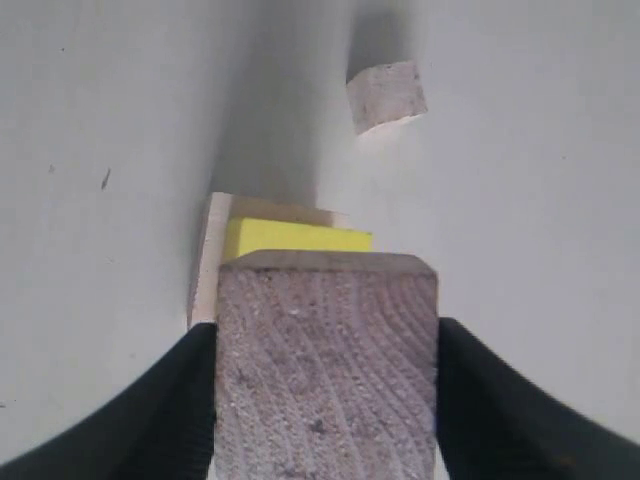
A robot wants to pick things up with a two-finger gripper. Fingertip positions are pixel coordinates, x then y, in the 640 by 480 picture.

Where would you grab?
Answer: [[347, 135], [396, 60]]

